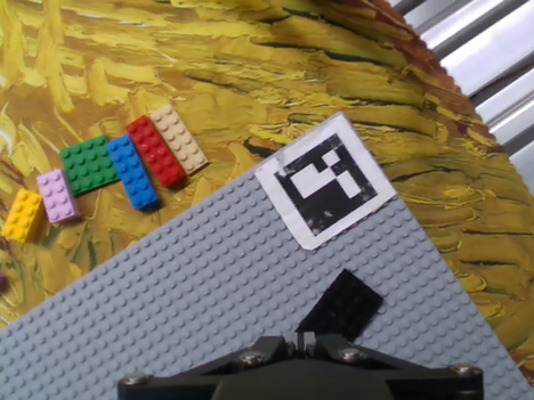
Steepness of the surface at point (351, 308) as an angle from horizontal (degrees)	1
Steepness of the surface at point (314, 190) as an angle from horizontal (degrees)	1
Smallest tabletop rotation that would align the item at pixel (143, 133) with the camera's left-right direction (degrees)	57
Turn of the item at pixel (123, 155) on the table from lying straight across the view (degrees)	63
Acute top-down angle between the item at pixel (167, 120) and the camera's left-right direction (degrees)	58
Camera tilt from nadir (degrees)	8
